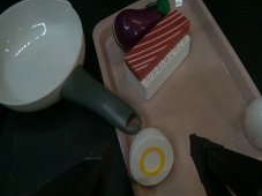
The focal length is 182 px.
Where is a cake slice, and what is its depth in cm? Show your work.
Location: (156, 42)
Opposite edges: (136, 77), (188, 20)
Size in pixels = sqrt((188 - 136)**2 + (77 - 20)**2) = 77 px
Actual size ~ 7.5 cm
Depth = focal length * actual size / size in pixels = 182 * 7.5 / 77 = 17.7 cm
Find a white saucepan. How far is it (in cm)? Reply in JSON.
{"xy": [40, 51], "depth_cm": 22.6}
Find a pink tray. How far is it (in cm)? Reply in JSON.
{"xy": [219, 91], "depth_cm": 19.8}
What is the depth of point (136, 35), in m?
0.20
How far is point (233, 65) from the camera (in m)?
0.20
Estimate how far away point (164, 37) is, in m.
0.19
